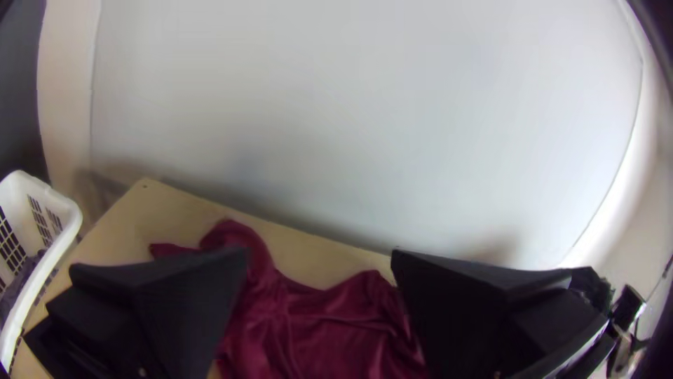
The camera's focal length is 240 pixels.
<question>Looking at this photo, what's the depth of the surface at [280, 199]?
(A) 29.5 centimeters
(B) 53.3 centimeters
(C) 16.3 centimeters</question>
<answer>(B) 53.3 centimeters</answer>
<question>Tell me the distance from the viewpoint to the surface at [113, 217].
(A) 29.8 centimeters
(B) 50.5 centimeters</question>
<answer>(A) 29.8 centimeters</answer>
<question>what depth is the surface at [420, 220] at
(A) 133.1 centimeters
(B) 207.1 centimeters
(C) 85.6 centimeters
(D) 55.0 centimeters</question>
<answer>(D) 55.0 centimeters</answer>
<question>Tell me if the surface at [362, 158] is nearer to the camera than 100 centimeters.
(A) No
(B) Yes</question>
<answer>(B) Yes</answer>
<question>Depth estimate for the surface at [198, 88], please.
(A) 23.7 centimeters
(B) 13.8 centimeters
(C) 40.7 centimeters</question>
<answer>(C) 40.7 centimeters</answer>
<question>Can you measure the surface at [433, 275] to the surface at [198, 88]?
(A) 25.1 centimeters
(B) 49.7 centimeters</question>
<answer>(B) 49.7 centimeters</answer>
